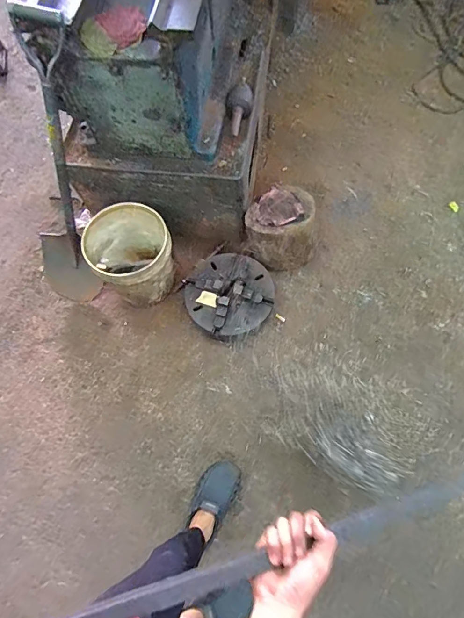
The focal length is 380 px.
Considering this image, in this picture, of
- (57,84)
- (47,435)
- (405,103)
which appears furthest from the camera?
(405,103)

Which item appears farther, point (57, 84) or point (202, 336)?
point (202, 336)

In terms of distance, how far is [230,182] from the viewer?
1.286 m

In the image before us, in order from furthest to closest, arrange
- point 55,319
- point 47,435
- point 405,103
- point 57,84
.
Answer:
1. point 405,103
2. point 55,319
3. point 47,435
4. point 57,84

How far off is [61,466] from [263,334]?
0.847 m

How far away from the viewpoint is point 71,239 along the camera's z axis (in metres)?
1.460

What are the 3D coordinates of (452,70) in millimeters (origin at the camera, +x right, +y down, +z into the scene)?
(1129, -1223, 1931)

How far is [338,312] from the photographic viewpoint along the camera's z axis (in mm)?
1459

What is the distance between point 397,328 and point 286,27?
67.11 inches

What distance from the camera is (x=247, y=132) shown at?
1.307 meters

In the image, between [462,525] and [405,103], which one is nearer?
[462,525]

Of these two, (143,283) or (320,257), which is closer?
(143,283)

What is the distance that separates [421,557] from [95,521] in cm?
105.3

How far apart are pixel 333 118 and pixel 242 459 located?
1640 mm

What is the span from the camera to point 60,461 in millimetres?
1304

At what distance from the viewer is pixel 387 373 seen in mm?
1362

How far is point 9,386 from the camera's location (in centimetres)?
140.4

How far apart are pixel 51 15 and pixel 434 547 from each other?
1.834 metres

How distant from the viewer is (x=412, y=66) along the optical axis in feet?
6.455

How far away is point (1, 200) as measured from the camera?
1727 mm

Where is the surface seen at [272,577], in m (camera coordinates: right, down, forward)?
(0.047, 0.311, 0.436)

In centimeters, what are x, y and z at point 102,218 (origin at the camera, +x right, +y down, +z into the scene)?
(-45.2, -31.8, 131.7)

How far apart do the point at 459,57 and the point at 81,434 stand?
8.310 feet
